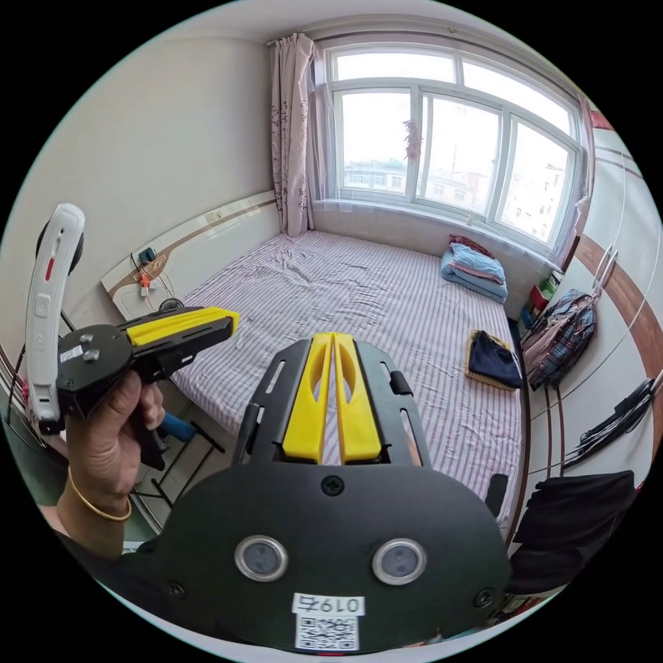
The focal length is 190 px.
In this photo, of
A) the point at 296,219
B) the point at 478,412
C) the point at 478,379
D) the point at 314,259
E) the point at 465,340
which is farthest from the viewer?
the point at 296,219

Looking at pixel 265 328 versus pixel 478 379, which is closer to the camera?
pixel 478 379

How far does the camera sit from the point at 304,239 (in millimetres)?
1854

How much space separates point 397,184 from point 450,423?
2.083 m

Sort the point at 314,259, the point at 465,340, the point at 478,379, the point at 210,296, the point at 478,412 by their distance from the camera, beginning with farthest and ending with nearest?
the point at 314,259, the point at 210,296, the point at 465,340, the point at 478,379, the point at 478,412

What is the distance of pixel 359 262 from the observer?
152.8cm

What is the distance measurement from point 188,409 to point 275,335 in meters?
1.071

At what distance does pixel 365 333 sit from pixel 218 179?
69.55 inches

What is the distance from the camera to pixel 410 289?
1.266 m

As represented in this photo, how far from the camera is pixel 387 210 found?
1.562 meters

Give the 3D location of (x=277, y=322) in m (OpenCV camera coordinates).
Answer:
(-0.328, -0.075, 1.107)

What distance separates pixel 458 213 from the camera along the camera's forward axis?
143.4cm

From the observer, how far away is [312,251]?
1.669 meters

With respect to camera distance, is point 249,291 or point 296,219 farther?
point 296,219

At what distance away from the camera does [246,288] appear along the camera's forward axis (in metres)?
1.347

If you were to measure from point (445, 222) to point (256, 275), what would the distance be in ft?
5.600

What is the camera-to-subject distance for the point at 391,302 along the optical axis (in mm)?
1179

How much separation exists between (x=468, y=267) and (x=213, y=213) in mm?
2081

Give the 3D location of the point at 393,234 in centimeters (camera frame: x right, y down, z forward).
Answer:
(58.6, -98.3, 169.9)

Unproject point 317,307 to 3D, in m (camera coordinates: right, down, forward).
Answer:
(-0.100, -0.167, 1.179)

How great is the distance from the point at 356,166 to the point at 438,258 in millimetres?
1294

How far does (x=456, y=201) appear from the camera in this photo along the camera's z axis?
141.0 cm

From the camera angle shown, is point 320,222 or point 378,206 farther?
point 320,222
